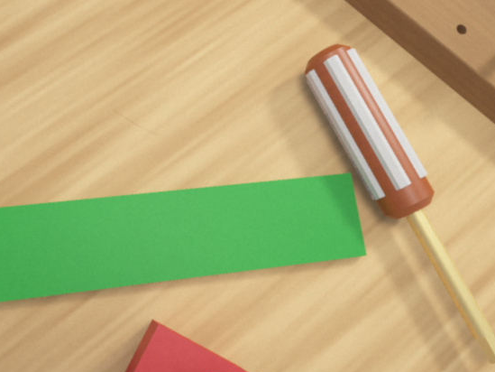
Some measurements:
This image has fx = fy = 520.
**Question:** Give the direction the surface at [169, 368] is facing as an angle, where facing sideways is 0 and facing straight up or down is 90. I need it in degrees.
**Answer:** 90

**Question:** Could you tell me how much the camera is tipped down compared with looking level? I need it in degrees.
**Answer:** 73

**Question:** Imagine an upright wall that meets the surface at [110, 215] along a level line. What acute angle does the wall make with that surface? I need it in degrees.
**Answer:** 90

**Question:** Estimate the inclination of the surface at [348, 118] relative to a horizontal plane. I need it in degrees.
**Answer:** 52

